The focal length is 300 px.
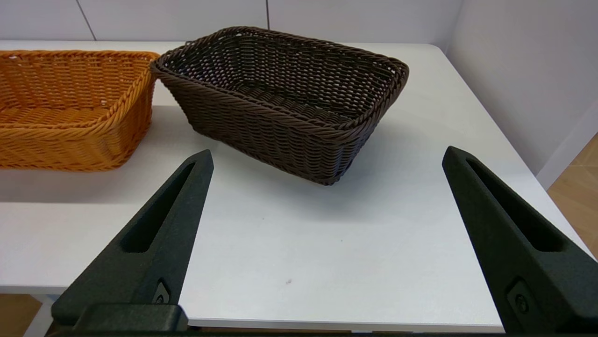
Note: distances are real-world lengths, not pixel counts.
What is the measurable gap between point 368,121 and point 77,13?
727 mm

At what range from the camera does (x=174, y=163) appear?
38.2 cm

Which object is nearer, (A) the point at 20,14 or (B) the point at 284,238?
(B) the point at 284,238

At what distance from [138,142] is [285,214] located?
0.788 ft

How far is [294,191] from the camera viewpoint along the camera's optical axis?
1.126 feet

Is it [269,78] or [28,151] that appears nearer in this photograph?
[28,151]

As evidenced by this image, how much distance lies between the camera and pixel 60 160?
352 mm

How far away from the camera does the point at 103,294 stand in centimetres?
6.5

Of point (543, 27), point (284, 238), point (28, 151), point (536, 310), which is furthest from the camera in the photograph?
point (543, 27)

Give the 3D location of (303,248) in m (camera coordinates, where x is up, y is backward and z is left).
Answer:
(-0.075, -0.287, -0.004)

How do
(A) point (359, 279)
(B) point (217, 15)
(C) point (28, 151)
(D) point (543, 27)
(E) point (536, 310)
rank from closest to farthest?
1. (E) point (536, 310)
2. (A) point (359, 279)
3. (C) point (28, 151)
4. (D) point (543, 27)
5. (B) point (217, 15)

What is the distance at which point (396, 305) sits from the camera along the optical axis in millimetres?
247

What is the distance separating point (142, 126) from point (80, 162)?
0.09m

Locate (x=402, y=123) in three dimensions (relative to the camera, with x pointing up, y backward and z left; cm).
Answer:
(6.8, -44.0, -15.0)

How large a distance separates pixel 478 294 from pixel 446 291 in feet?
0.09

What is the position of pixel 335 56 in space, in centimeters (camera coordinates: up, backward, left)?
(15.8, -42.1, -5.0)

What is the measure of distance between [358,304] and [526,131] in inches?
14.30

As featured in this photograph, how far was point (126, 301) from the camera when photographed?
6.3 cm

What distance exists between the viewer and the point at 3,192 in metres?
0.35

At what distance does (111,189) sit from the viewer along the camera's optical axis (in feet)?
1.14

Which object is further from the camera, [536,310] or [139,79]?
[139,79]

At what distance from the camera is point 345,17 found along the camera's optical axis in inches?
25.15

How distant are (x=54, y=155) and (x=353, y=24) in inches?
22.96
